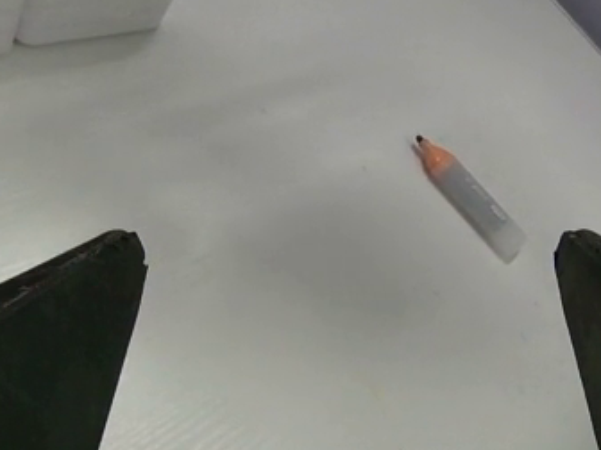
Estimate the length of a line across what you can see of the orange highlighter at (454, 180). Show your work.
Physical size ~ 10.3 cm
Edge pixels: (416, 139), (518, 251)
Apparent size = sqrt((518 - 416)**2 + (251 - 139)**2) = 151 px
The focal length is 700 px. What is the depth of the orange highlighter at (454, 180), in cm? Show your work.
Depth = focal length * physical size / apparent size = 700 * 10.3 / 151 = 47.7 cm
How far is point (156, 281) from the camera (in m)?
0.333
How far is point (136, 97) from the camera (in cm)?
39.0
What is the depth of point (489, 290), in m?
0.444
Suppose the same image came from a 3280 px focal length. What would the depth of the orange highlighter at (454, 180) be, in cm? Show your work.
Depth = focal length * physical size / apparent size = 3280 * 10.3 / 151 = 223.7 cm
